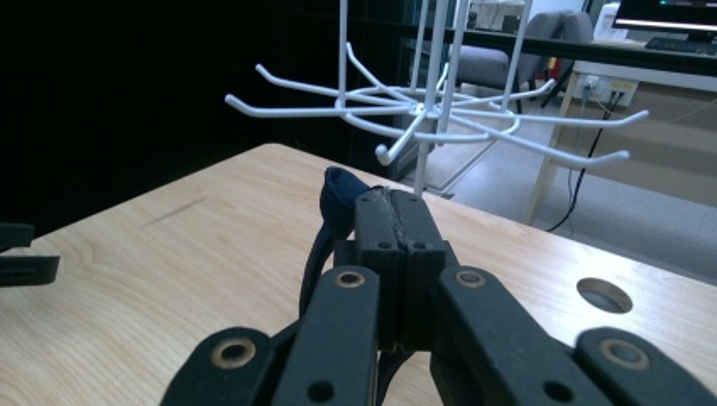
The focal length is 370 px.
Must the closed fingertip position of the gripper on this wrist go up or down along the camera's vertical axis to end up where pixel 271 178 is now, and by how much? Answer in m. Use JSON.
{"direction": "up", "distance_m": 0.047}

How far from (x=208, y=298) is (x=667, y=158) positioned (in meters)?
1.472

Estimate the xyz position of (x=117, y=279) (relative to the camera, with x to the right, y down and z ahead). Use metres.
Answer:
(-0.239, 0.076, 0.364)

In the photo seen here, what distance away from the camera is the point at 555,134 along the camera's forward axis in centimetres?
136.3

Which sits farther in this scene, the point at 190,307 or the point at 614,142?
the point at 614,142

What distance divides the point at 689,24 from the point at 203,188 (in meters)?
1.787

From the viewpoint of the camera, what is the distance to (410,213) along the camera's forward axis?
0.098 meters

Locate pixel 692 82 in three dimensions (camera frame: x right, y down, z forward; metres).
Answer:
(0.998, -0.362, 1.085)

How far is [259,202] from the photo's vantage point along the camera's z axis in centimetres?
49.6

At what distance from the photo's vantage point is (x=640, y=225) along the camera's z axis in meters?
1.666

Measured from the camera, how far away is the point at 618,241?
5.126 feet

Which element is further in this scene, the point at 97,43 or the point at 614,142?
the point at 614,142

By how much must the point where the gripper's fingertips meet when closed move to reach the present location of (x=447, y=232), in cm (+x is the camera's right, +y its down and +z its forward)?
(10.3, 2.7, 34.0)

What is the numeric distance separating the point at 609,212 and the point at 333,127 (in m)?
1.389

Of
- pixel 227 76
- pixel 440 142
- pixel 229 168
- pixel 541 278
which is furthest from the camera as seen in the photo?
pixel 227 76

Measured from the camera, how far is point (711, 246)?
1554mm

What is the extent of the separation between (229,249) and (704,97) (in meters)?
1.411

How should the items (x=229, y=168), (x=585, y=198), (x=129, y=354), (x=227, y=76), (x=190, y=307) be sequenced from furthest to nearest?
(x=585, y=198) → (x=227, y=76) → (x=229, y=168) → (x=190, y=307) → (x=129, y=354)

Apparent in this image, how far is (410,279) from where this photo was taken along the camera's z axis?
8.1cm

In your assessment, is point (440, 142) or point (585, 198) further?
point (585, 198)

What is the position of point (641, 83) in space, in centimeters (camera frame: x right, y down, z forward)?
(90.3, -38.1, 115.3)

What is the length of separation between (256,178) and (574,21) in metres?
3.182

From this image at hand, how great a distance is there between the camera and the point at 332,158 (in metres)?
1.570

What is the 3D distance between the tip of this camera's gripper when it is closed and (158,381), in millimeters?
260

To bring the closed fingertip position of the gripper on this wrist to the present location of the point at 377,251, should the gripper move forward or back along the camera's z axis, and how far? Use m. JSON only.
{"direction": "back", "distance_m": 0.031}

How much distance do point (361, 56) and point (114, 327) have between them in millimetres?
1256

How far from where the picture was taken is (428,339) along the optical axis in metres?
0.085
